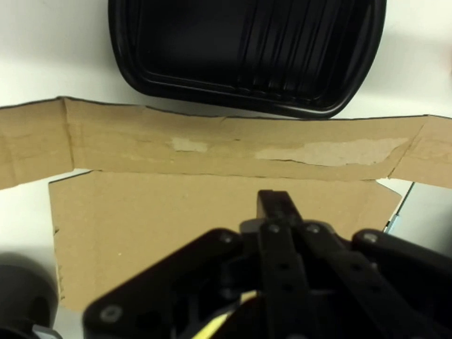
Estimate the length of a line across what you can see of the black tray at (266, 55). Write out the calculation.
Actual size ≈ 24.4 cm
Edge pixels: (116, 59), (373, 59)
Size in pixels = 373 − 116 = 257 px
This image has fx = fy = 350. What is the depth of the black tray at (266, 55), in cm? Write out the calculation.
Distance from the camera = focal length × actual size ÷ size in pixels = 350 × 24.4 ÷ 257 = 33.2 cm
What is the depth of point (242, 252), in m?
0.12
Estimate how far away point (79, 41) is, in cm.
31.4
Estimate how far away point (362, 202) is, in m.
0.28
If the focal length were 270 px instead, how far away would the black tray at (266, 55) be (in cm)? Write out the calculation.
Distance from the camera = focal length × actual size ÷ size in pixels = 270 × 24.4 ÷ 257 = 25.6 cm
